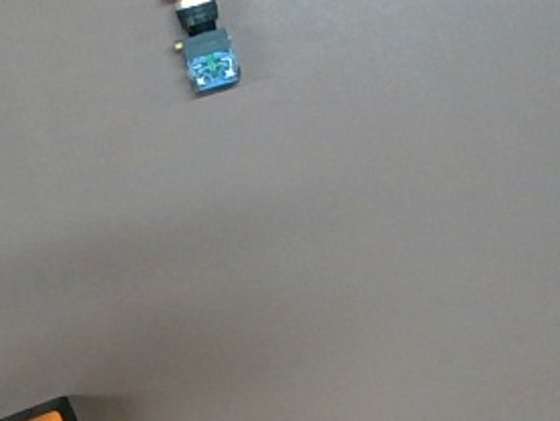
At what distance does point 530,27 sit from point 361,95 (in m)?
0.131

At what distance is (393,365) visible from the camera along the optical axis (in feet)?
2.006

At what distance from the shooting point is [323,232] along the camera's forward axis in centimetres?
59.3

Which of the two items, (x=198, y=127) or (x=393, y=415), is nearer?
(x=198, y=127)

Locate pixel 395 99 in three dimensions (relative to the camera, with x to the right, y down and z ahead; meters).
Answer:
(0.084, -0.081, 0.580)

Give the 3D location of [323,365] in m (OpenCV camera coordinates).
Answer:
(0.033, 0.120, 0.609)

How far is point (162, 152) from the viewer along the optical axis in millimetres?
578

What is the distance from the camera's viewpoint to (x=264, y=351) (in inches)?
23.82

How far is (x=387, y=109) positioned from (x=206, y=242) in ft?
0.548

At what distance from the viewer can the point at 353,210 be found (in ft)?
1.941

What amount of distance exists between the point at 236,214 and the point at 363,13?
174mm

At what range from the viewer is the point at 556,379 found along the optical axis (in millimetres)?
619

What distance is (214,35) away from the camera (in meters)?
0.540

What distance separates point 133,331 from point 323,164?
0.194 meters

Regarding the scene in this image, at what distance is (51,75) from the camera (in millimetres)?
565

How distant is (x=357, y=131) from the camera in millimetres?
583

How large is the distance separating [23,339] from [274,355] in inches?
7.73

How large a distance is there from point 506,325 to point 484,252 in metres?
0.060

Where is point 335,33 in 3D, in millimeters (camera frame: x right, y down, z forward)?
(39, -129, 571)
